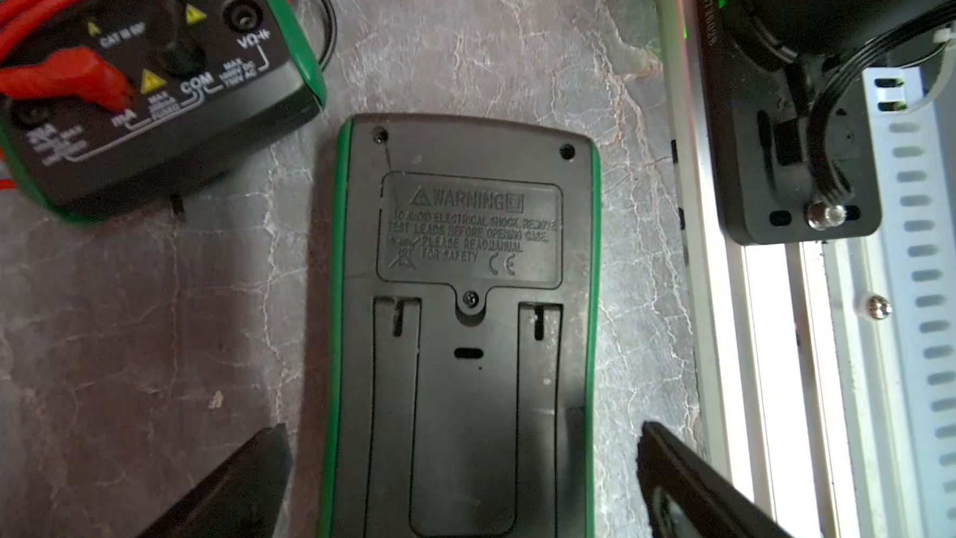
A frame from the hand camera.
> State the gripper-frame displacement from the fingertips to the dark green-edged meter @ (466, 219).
0.1 inches right, 1.5 inches up and 1.9 inches forward in the gripper frame.
